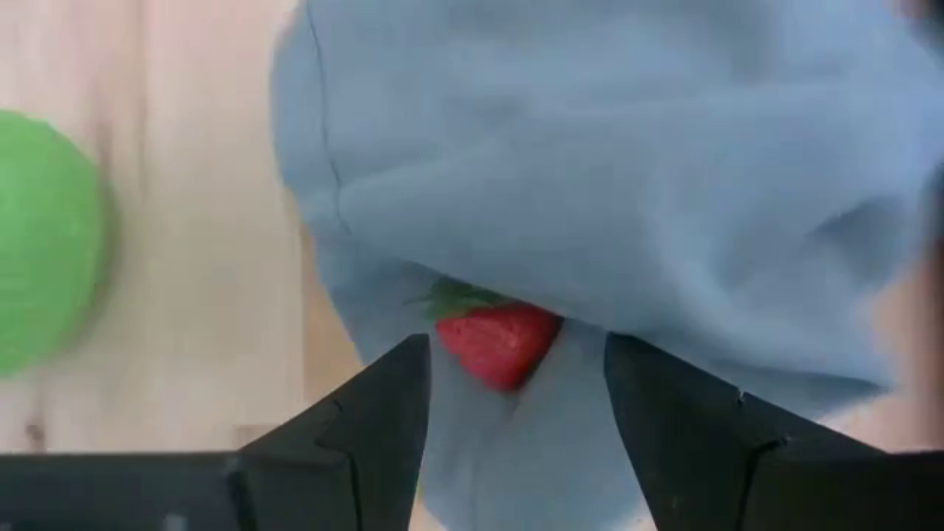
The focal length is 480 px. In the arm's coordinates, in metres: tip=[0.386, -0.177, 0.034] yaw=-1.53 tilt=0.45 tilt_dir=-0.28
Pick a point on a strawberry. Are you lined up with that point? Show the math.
Strawberry: at (496, 331)
Where the gripper would land: (513, 348)
Offset right in the image: about -0.004 m
Offset up in the image: about 0.004 m
Image right, in the arm's axes = (cos(yaw), sin(yaw)) = (cos(-1.53), sin(-1.53)) = (0.041, -0.999)
Image up, in the arm's axes = (-sin(yaw), cos(yaw)) = (0.999, 0.041)
Move = offset right * image right + offset up * image up = -0.004 * (0.041, -0.999) + 0.004 * (0.999, 0.041) = (0.004, 0.004) m
Target = tip + move = (0.386, -0.177) + (0.004, 0.004) = (0.390, -0.173) m
Length of the move = sqrt(0.004^2 + 0.004^2) = 0.006 m
Lined up (within 0.02 m)? 0.006 < 0.02, so yes
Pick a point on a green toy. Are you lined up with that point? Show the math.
Green toy: at (53, 216)
Where the gripper would land: (513, 348)
Offset right in the image: about -0.106 m
Offset up in the image: about 0.031 m
Image right, in the arm's axes = (cos(yaw), sin(yaw)) = (cos(-1.53), sin(-1.53)) = (0.041, -0.999)
Image up, in the arm's axes = (-sin(yaw), cos(yaw)) = (0.999, 0.041)
Move = offset right * image right + offset up * image up = -0.106 * (0.041, -0.999) + 0.031 * (0.999, 0.041) = (0.027, 0.107) m
Target = tip + move = (0.386, -0.177) + (0.027, 0.107) = (0.413, -0.070) m
Length of the move = sqrt(0.027^2 + 0.107^2) = 0.110 m
Lined up (within 0.02 m)? 0.110 >= 0.02, so no
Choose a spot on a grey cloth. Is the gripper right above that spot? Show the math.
Grey cloth: at (643, 161)
Where the gripper would land: (513, 348)
Offset right in the image: about 0.020 m
Offset up in the image: about 0.038 m
Image right, in the arm's axes = (cos(yaw), sin(yaw)) = (cos(-1.53), sin(-1.53)) = (0.041, -0.999)
Image up, in the arm's axes = (-sin(yaw), cos(yaw)) = (0.999, 0.041)
Move = offset right * image right + offset up * image up = 0.020 * (0.041, -0.999) + 0.038 * (0.999, 0.041) = (0.039, -0.018) m
Target = tip + move = (0.386, -0.177) + (0.039, -0.018) = (0.425, -0.195) m
Length of the move = sqrt(0.039^2 + (-0.018)^2) = 0.043 m
Lined up (within 0.02 m)? 0.043 >= 0.02, so no
